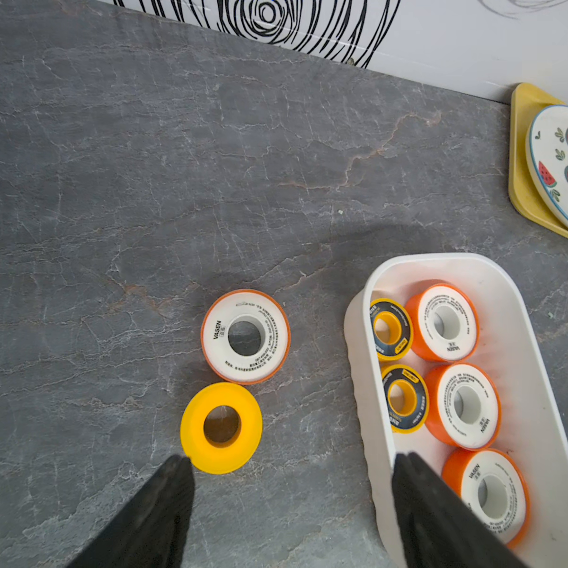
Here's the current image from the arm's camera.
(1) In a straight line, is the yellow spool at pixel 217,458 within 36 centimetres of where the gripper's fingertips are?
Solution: yes
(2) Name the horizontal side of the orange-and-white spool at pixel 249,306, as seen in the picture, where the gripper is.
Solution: right
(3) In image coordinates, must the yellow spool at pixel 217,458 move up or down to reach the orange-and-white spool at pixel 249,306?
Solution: up
